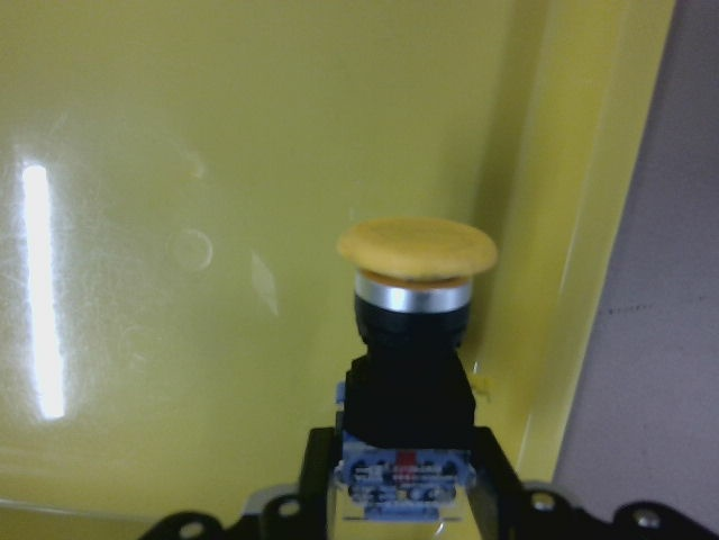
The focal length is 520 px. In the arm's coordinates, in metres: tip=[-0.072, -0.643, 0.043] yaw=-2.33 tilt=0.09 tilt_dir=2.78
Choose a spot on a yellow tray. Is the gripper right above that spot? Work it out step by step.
Yellow tray: at (210, 137)
Spot straight below the gripper: (400, 458)
Gap right in the image: about -0.059 m
Gap up in the image: about 0.098 m
Image right, in the arm's axes = (cos(yaw), sin(yaw)) = (cos(-2.33), sin(-2.33)) = (-0.688, -0.725)
Image up, in the arm's axes = (-sin(yaw), cos(yaw)) = (0.725, -0.688)
Move = gap right * image right + gap up * image up = -0.059 * (-0.688, -0.725) + 0.098 * (0.725, -0.688) = (0.112, -0.025) m
New position = tip + move = (-0.072, -0.643) + (0.112, -0.025) = (0.040, -0.668) m
Length of the move = sqrt(0.112^2 + (-0.025)^2) = 0.115 m
Lined up (within 0.02 m)? 0.115 >= 0.02, so no
